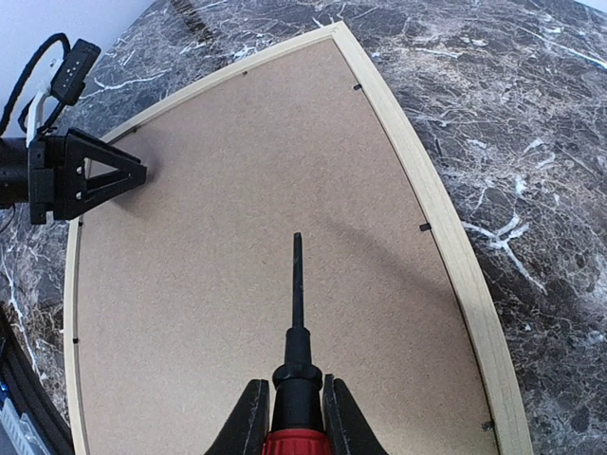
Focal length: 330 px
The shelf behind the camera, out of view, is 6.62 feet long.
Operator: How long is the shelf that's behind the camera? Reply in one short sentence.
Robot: The shelf is 6.62 feet long.
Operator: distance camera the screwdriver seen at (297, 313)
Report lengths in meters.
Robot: 0.117 metres
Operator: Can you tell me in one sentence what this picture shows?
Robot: A wrist camera looks down at a brown board in a light wooden frame on a dark marbled surface, with a slim black tool with a red end at the bottom and another black gripper at the left.
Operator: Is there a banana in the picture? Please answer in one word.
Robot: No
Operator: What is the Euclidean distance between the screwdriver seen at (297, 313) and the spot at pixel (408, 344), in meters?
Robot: 0.092 metres
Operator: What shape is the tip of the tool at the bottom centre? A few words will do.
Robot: Long, thin and tapered
